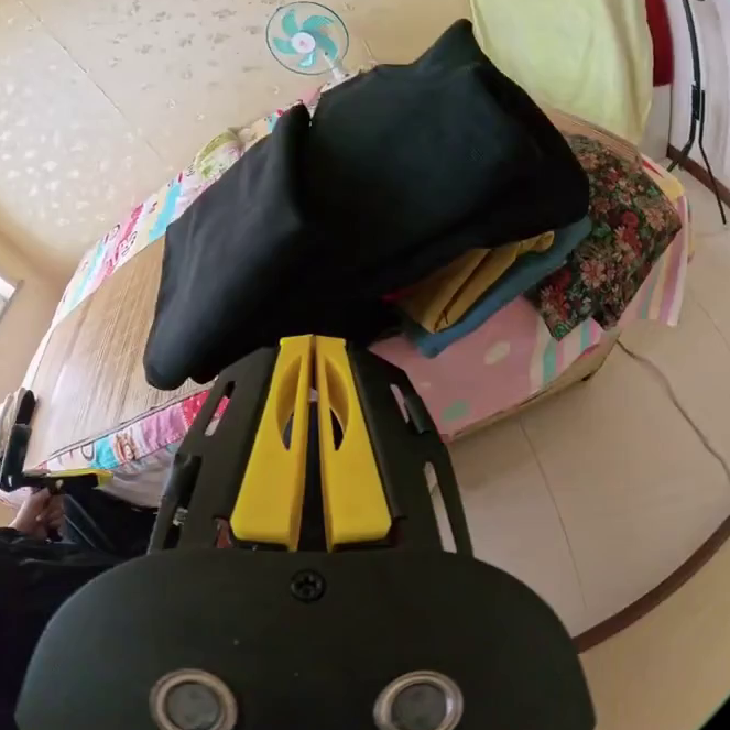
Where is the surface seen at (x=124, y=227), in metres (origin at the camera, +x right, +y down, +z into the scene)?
(-1.374, -0.809, 1.323)

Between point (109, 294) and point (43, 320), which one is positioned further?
point (43, 320)

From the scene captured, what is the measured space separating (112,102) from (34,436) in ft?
5.588

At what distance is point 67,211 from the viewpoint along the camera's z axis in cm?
120.8

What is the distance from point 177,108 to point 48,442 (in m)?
1.687

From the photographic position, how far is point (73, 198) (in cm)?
116.7

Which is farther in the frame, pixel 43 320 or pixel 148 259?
pixel 43 320

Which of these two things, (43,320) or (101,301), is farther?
(43,320)

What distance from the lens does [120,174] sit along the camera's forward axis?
1.206m

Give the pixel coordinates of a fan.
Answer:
[304,41]

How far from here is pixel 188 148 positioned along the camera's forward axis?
4.131 ft

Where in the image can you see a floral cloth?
(617, 238)

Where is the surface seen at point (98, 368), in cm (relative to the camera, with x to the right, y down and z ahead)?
(-75.1, 2.0, 66.3)

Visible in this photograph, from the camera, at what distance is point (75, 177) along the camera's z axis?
1.081 m

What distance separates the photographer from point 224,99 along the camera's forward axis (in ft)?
3.683

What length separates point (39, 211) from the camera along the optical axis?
109.8 cm

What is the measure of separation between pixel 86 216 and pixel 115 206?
9.38 inches

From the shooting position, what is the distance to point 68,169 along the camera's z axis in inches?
40.20

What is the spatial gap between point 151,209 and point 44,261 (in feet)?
3.899
